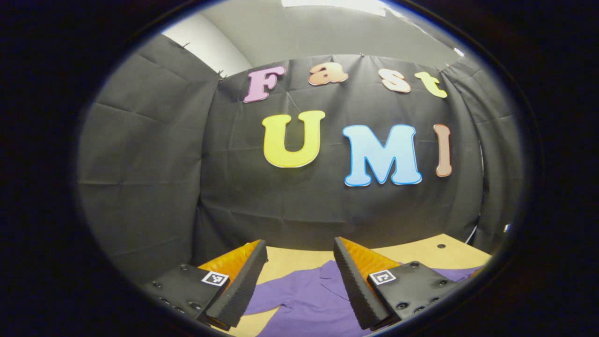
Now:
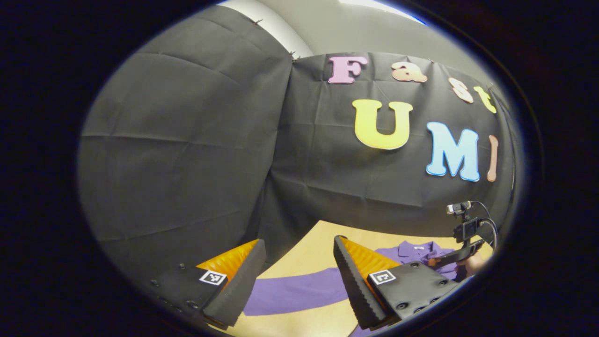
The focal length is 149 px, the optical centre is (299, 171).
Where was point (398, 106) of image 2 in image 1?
[308, 116]
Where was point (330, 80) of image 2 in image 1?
[245, 99]
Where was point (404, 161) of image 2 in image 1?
[320, 175]
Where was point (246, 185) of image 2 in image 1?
[178, 216]
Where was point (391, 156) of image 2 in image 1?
[306, 172]
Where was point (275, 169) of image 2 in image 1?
[204, 198]
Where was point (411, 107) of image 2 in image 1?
[323, 115]
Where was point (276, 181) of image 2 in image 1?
[207, 209]
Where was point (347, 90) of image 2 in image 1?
[260, 107]
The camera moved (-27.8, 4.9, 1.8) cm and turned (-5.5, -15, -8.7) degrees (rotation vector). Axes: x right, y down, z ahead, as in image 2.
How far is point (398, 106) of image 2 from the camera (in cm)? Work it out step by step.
Same point in image 1: (308, 116)
Lens distortion: too large to triangulate
Depth by eye ~ 66.6 cm
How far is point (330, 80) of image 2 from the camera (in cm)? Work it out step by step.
Same point in image 1: (245, 99)
Lens distortion: too large to triangulate
Depth by eye ~ 90.4 cm
